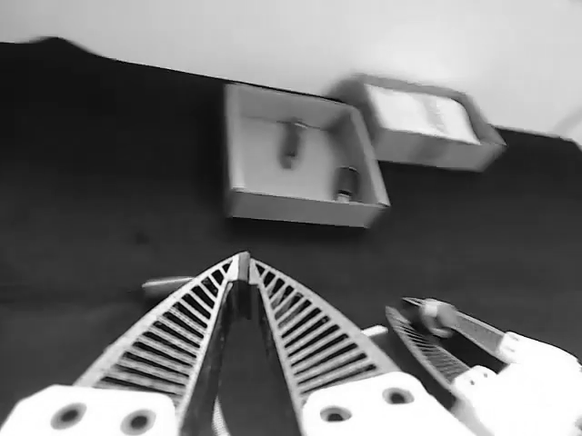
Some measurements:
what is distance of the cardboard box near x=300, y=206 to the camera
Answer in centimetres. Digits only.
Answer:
40.5
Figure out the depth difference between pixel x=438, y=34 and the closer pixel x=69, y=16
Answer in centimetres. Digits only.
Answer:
10.8
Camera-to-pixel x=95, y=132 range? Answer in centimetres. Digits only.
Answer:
40.0
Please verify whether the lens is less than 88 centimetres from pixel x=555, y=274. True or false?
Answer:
true
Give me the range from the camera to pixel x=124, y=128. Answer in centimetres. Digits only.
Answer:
41.6
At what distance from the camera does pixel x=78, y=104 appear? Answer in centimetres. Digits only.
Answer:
41.6
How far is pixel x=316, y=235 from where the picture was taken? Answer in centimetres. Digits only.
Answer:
41.8
